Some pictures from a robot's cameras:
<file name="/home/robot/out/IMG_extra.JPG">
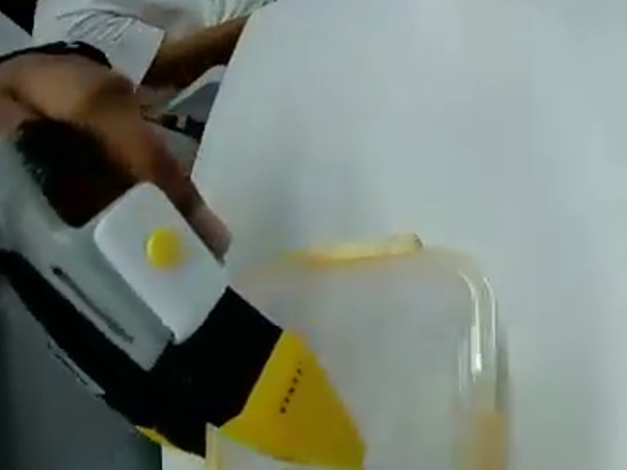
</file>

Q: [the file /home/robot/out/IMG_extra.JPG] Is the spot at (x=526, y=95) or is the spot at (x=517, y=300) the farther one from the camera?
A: the spot at (x=526, y=95)
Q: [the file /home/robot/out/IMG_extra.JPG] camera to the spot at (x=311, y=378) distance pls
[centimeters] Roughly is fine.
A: 9 centimetres
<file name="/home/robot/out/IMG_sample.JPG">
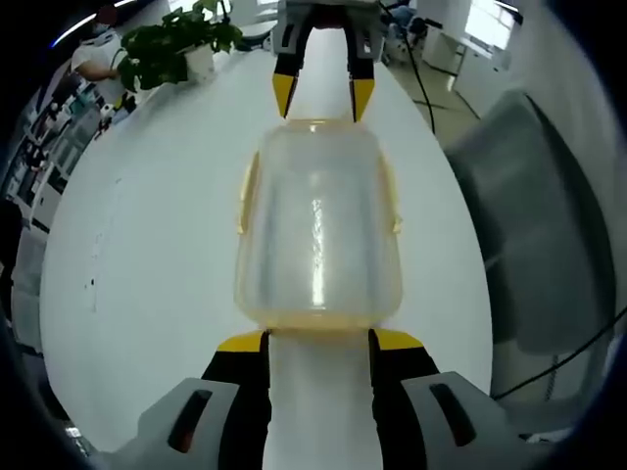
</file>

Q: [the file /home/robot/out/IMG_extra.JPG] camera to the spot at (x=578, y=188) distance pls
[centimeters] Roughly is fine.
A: 17 centimetres
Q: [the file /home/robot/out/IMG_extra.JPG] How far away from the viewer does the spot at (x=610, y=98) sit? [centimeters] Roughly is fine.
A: 18 centimetres
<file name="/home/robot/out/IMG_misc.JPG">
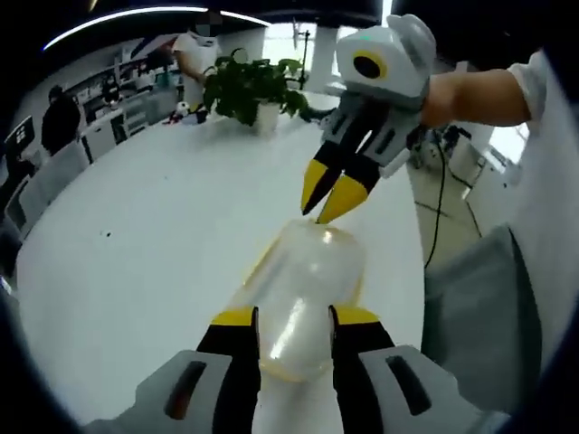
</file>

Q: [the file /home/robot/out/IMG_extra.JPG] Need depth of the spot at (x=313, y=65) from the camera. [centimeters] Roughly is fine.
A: 35 centimetres
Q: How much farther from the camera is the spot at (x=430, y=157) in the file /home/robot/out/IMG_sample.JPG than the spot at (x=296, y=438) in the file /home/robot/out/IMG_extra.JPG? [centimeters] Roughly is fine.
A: 18 centimetres
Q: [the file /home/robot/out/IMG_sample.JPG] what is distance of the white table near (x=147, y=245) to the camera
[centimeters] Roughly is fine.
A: 21 centimetres
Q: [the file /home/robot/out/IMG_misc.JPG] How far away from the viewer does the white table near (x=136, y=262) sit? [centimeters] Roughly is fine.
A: 24 centimetres
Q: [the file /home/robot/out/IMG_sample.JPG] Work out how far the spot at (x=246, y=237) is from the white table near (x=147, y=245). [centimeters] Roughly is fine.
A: 16 centimetres
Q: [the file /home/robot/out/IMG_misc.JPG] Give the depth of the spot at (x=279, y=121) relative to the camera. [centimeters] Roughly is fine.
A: 73 centimetres
